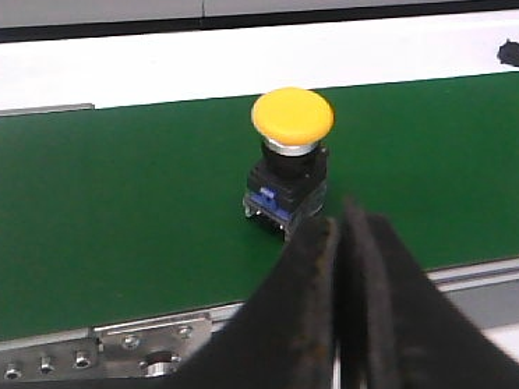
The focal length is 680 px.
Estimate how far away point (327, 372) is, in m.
0.074
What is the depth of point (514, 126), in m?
0.442
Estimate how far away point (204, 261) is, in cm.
34.2
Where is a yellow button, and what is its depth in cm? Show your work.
Pixel: (292, 116)
Edge pixels: (251, 117), (332, 117)
Span in pixels = 332 − 251 = 81 px
Real span ≈ 3.8 cm
Distance from the camera = focal length × real span / span in pixels = 680 × 3.8 / 81 = 31.9 cm
